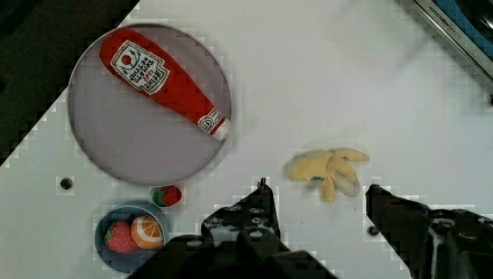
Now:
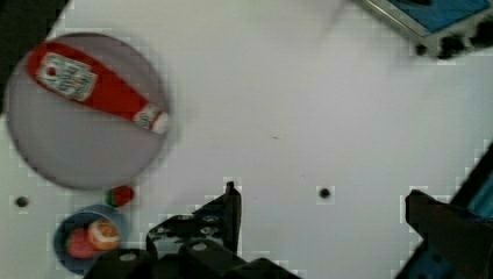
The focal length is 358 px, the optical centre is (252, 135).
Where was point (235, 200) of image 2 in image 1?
on the gripper
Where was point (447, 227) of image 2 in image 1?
on the gripper
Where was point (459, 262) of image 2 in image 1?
on the gripper
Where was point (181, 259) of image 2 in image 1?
on the gripper
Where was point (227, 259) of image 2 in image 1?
on the gripper
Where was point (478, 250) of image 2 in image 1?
on the gripper
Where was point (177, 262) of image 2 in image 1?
on the gripper
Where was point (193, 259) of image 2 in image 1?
on the gripper
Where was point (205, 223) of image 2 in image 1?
on the gripper
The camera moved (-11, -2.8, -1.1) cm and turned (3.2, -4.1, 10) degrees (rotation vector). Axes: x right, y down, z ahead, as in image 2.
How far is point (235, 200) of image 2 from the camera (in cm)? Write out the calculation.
Match in image 1: it moves with the camera, so can't triangulate
Estimated depth ~ 14.2 cm
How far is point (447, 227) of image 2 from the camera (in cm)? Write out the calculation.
Match in image 1: it moves with the camera, so can't triangulate
Estimated depth ~ 13.6 cm
